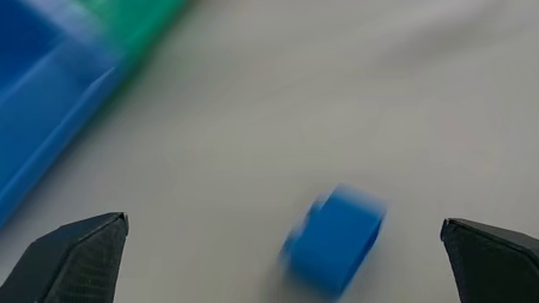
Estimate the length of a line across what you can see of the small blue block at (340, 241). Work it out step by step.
True size ≈ 2.3 cm
Endpoints: (305, 218), (364, 257)
Size in the image = √((364 − 305)² + (257 − 218)²) = 71 px
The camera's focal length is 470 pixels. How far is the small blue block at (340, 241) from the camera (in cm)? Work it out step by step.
Distance from the camera = focal length × true size ÷ size in the image = 470 × 2.3 ÷ 71 = 15.2 cm
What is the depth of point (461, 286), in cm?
9.5
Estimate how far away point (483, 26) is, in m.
0.235
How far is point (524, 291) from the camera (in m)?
0.073
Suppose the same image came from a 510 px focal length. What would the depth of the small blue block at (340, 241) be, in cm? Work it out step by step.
Distance from the camera = focal length × true size ÷ size in the image = 510 × 2.3 ÷ 71 = 16.5 cm
